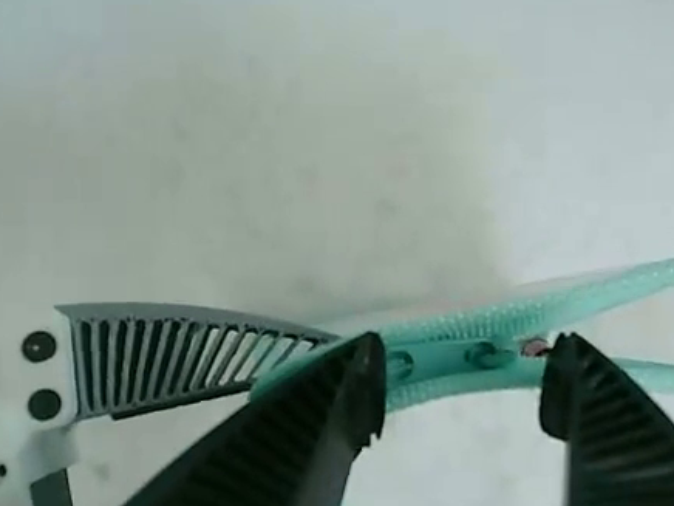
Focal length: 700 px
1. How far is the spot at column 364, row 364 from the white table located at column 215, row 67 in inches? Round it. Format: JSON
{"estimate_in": 10}
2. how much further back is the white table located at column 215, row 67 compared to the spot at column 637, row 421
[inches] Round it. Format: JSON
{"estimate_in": 9}
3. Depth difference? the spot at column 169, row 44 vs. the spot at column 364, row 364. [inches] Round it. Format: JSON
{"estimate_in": 8}
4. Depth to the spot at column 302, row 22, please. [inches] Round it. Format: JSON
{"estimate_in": 14}
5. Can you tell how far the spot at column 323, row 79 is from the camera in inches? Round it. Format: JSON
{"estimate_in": 13}
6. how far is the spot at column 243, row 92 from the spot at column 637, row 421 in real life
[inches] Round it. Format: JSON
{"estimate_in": 11}
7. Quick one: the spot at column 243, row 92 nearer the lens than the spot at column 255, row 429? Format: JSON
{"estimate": false}
